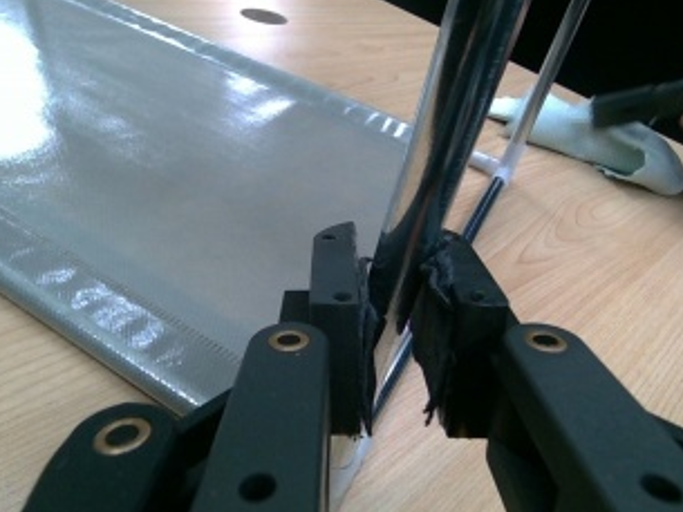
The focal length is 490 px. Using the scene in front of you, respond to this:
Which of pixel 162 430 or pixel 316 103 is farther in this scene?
pixel 316 103

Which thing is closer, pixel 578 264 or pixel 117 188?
pixel 117 188

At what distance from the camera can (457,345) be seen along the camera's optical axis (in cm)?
8.0

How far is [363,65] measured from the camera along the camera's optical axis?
1.509 feet

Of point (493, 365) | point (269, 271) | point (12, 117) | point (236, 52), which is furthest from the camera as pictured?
point (236, 52)

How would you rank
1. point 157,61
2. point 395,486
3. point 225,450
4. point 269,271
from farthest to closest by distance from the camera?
point 157,61 > point 269,271 > point 395,486 > point 225,450

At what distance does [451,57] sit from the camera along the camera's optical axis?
75 millimetres

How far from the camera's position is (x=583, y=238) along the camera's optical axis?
0.30m

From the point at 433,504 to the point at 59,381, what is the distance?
5.01 inches

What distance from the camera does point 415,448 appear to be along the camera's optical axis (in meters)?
0.17

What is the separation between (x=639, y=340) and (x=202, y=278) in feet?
0.68

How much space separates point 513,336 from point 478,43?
0.148 ft

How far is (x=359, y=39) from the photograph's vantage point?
0.53m

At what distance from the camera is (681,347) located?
0.784 feet

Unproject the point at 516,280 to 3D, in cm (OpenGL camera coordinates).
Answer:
(9.0, -1.3, -25.2)

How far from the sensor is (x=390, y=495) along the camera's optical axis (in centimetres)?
15.2

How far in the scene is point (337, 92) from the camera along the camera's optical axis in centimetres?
39.3

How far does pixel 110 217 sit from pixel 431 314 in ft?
0.60

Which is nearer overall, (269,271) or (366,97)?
(269,271)

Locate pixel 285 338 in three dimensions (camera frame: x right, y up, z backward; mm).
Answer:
(-9, -13, -76)

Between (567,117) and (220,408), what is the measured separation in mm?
407

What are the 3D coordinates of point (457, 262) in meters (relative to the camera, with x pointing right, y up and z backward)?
(0.022, -0.001, -0.091)

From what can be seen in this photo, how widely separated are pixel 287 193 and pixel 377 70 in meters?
0.24
